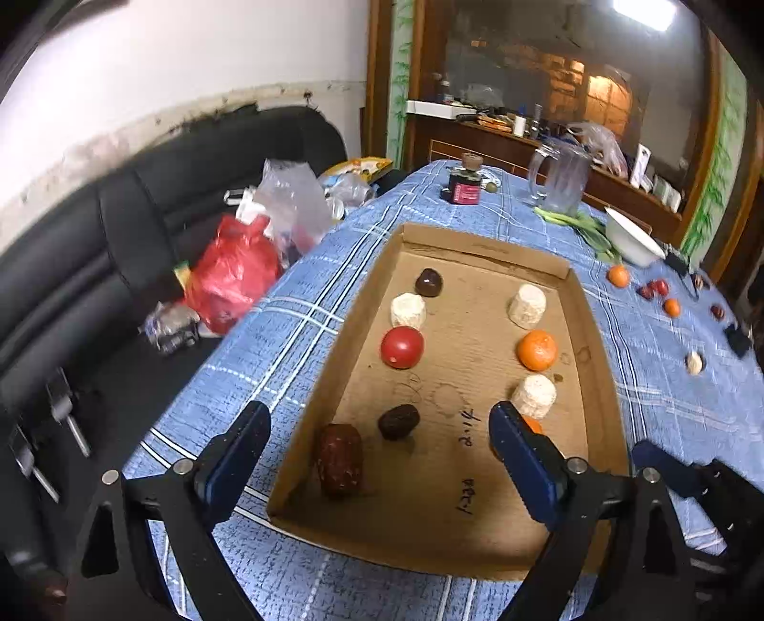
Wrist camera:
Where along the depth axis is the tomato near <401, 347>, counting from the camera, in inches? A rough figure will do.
8 inches.
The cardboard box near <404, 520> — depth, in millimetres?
139 millimetres or so.
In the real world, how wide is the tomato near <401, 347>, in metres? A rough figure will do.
Close to 0.03 metres.
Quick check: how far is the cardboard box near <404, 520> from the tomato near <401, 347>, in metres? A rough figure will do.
Roughly 0.11 metres in a straight line.
